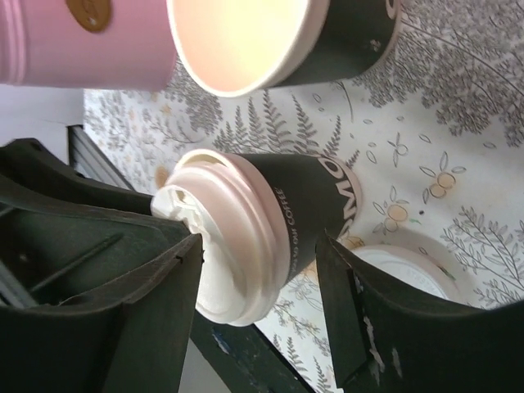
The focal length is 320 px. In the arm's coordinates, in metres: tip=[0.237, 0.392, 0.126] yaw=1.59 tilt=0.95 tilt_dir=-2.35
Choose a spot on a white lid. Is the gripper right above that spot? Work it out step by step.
White lid: at (406, 265)
Spot straight below the gripper: (259, 241)
Gap right in the picture ≈ 0.033 m
Gap up in the picture ≈ -0.034 m
Picture right, in the arm's axes = (cos(yaw), sin(yaw)) = (cos(1.59), sin(1.59)) = (-0.019, 1.000)
Picture up, in the arm's axes = (-sin(yaw), cos(yaw)) = (-1.000, -0.019)
Move = gap right × picture right + gap up × picture up = 0.033 × (-0.019, 1.000) + (-0.034) × (-1.000, -0.019) = (0.033, 0.034) m
Target = tip + move = (0.237, 0.392) + (0.033, 0.034) = (0.270, 0.426) m
Distance to move = √(0.033² + 0.034²) = 0.047 m
Lined up (within 0.02 m)? 0.047 ≥ 0.02, so no
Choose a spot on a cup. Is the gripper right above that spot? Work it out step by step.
Cup: at (259, 208)
Spot straight below the gripper: (259, 241)
Gap right in the picture ≈ 0.001 m
Gap up in the picture ≈ 0.017 m
Picture right, in the arm's axes = (cos(yaw), sin(yaw)) = (cos(1.59), sin(1.59)) = (-0.019, 1.000)
Picture up, in the arm's axes = (-sin(yaw), cos(yaw)) = (-1.000, -0.019)
Move = gap right × picture right + gap up × picture up = 0.001 × (-0.019, 1.000) + 0.017 × (-1.000, -0.019) = (-0.017, 0.001) m
Target = tip + move = (0.237, 0.392) + (-0.017, 0.001) = (0.220, 0.393) m
Distance to move = √((-0.017)² + 0.001²) = 0.017 m
Lined up (within 0.02 m)? 0.017 < 0.02, so yes
